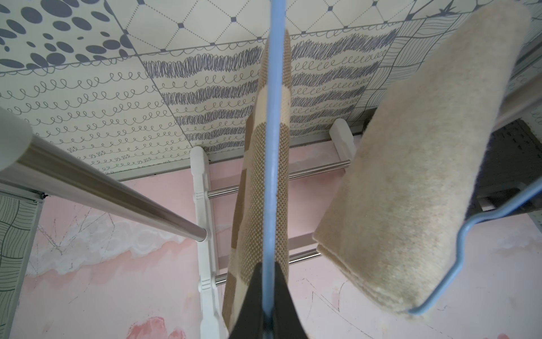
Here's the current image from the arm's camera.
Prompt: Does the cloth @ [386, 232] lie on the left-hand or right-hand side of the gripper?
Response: My answer: right.

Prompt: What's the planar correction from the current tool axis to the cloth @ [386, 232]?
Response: It's 0.112 m to the right and 0.044 m down in the gripper's frame.

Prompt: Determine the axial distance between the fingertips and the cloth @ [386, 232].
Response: Close to 0.070 m.

